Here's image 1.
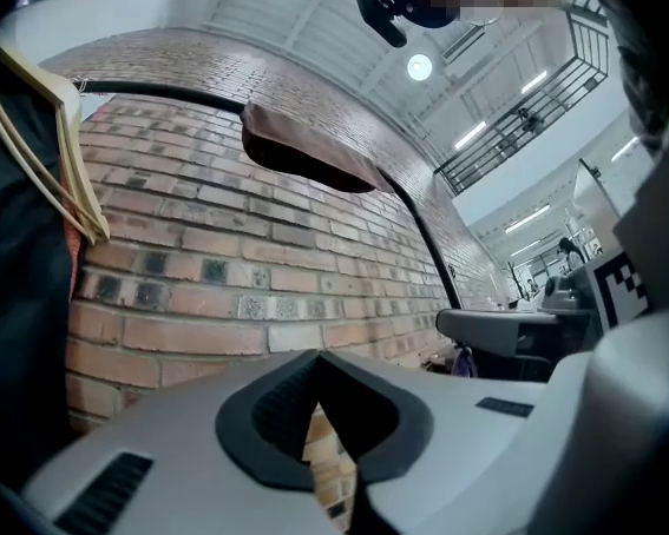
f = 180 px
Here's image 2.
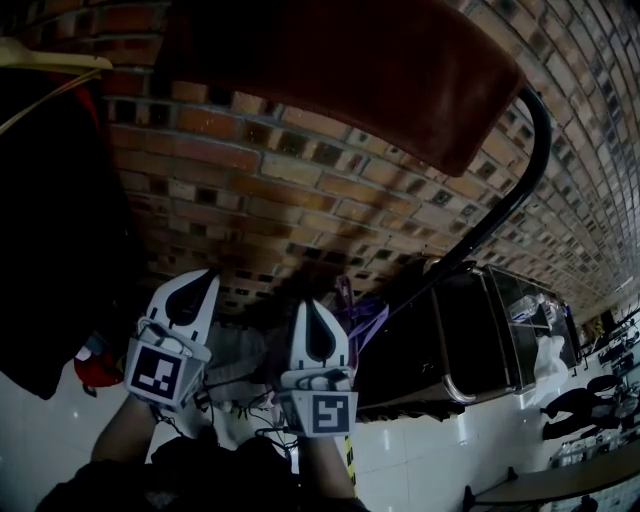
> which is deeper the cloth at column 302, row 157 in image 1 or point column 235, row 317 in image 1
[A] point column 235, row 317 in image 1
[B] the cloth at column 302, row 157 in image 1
[A]
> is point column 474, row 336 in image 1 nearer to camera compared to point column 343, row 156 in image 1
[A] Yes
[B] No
[A]
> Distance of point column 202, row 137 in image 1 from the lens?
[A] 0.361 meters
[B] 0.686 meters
[A]
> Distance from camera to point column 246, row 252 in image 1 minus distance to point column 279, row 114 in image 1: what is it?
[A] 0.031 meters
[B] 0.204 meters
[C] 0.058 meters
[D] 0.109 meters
[D]
